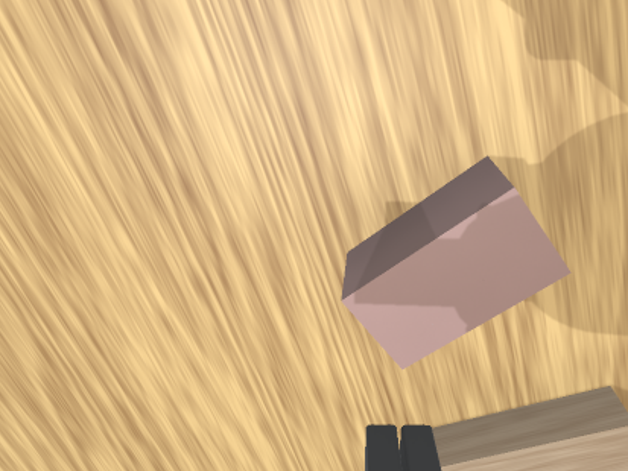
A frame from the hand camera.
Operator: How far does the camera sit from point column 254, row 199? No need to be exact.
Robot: 21 centimetres
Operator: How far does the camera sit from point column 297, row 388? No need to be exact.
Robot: 25 centimetres
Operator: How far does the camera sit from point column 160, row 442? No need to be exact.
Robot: 27 centimetres
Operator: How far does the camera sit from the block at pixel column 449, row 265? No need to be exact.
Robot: 17 centimetres
